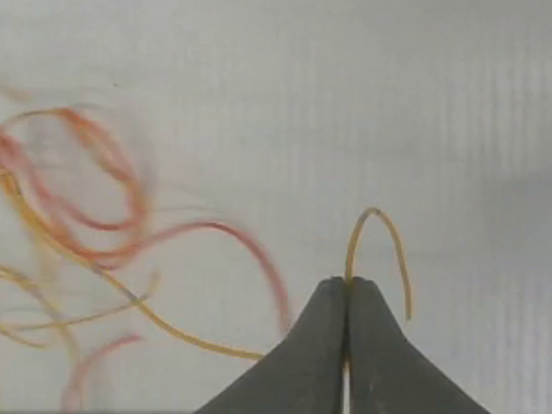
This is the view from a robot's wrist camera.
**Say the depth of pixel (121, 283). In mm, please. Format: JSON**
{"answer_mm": 317}

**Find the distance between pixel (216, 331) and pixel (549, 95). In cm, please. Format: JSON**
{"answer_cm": 15.8}

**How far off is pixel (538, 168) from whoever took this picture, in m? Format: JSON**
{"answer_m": 0.232}

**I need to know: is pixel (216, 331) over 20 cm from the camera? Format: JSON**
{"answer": true}

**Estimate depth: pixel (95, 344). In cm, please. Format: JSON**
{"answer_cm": 32.7}

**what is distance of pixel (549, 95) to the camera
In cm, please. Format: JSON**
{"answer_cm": 22.8}

